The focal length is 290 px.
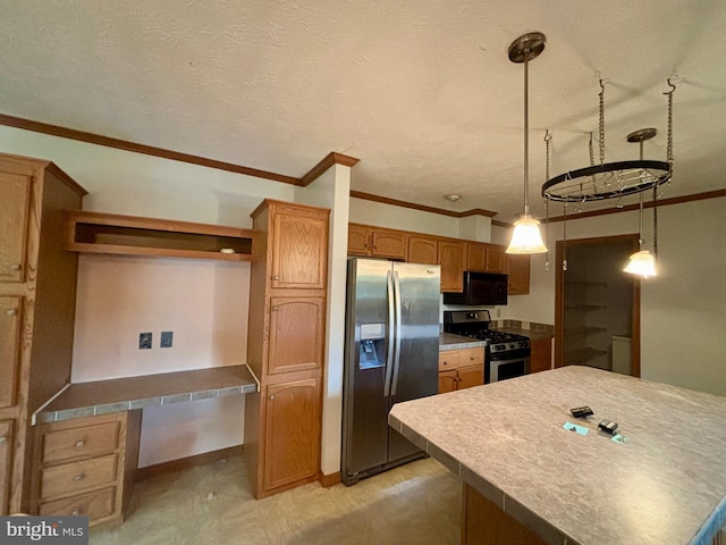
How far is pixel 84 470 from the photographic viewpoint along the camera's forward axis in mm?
1704

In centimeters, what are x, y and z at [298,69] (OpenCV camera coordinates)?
(-30, -95, 139)

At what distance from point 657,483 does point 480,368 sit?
2.34 m

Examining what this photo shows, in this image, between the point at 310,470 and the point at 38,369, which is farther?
the point at 310,470

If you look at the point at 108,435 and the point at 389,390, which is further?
the point at 389,390

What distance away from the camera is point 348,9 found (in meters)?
1.08

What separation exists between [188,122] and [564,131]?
7.78ft

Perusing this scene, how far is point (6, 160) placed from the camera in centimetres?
150

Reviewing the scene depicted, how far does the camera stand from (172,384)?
2025mm

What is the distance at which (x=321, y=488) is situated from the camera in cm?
218

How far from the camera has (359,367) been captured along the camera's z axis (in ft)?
7.45

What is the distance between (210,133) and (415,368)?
2352 mm

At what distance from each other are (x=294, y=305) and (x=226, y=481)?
4.70ft

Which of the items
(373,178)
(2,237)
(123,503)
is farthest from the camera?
(373,178)

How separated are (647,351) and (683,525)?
11.3 ft

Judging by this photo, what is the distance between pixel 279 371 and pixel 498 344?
2.40 meters

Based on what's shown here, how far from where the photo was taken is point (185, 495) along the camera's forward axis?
2.07 meters

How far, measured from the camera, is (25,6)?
3.61 ft

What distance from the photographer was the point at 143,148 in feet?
7.23

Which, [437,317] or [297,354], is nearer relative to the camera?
[297,354]

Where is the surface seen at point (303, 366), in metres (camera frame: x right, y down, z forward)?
(-0.44, 0.70, 2.20)

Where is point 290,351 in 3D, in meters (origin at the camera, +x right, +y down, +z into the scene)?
(-0.53, 0.58, 2.15)

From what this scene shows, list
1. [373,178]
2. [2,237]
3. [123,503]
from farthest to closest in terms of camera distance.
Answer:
1. [373,178]
2. [123,503]
3. [2,237]
